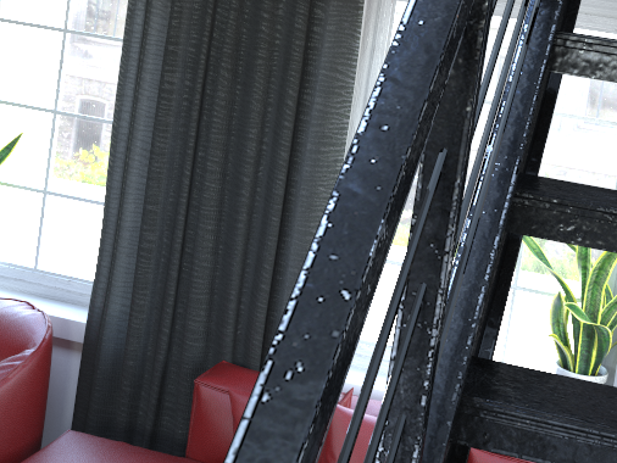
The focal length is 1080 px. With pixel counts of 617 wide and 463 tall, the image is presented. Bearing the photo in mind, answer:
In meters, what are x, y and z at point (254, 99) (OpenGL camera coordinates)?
(-0.20, 0.49, -4.06)

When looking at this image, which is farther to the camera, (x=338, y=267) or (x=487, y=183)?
(x=487, y=183)

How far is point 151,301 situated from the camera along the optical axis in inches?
172

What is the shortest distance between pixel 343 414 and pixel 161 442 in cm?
108

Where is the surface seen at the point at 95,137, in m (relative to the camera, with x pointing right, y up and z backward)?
(-0.88, 0.40, -4.60)

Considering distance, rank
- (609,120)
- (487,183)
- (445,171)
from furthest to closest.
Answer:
1. (609,120)
2. (487,183)
3. (445,171)

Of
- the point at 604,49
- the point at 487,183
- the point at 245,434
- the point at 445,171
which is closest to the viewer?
the point at 245,434

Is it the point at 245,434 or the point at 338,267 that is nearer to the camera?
the point at 245,434

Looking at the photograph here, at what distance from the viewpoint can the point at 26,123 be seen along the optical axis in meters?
4.69

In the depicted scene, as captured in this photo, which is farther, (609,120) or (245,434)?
(609,120)

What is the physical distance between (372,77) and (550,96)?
2.76 m

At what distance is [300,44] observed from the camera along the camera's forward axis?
3972mm

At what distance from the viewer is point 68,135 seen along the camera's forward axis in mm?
4639

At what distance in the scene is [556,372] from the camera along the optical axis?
13.1ft

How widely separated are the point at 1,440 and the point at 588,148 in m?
2.31

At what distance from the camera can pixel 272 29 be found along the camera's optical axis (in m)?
4.02

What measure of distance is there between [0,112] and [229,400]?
1665mm

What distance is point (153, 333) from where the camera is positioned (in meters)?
4.42

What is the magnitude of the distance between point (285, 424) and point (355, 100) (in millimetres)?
3744

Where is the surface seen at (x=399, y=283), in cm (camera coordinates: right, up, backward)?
(6, -3, -74)

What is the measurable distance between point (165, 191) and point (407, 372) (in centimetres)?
351

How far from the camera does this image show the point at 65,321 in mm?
4562

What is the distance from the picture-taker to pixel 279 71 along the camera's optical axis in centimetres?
405
